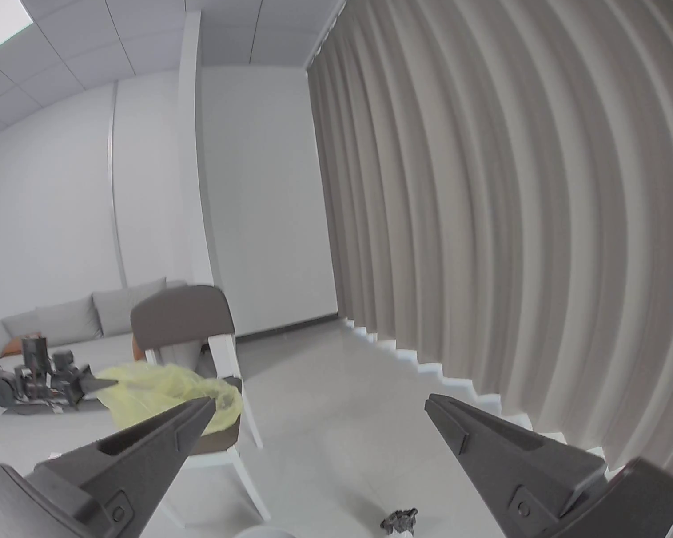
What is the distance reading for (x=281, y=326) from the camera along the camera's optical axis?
7.541 ft

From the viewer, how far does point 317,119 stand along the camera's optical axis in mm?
2245

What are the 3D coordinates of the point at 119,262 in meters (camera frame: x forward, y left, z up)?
(1.587, 1.980, 0.097)

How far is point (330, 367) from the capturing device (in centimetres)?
159.8

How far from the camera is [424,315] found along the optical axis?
1.381 m

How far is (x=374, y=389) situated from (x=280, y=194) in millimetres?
1931

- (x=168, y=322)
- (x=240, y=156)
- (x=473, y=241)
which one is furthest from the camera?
(x=240, y=156)

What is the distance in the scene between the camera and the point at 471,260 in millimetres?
1094

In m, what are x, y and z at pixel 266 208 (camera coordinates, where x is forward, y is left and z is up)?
(2.186, 0.681, 0.602)

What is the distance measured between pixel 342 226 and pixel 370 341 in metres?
1.109

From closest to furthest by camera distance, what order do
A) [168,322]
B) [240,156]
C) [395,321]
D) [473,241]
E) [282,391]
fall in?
[168,322], [473,241], [282,391], [395,321], [240,156]

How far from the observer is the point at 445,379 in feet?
4.106

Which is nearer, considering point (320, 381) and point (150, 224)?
point (320, 381)

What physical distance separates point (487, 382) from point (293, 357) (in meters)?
1.417

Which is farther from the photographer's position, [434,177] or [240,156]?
[240,156]

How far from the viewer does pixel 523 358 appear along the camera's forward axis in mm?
803

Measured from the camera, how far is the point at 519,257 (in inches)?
31.27

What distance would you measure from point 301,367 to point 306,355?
7.60 inches

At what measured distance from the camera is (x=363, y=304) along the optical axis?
2.080 meters

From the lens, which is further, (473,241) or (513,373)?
(473,241)

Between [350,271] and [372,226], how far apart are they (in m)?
0.590

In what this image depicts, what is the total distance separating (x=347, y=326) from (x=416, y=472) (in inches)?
69.76

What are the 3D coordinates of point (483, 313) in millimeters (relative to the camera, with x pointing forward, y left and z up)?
(1005, -719, -204)
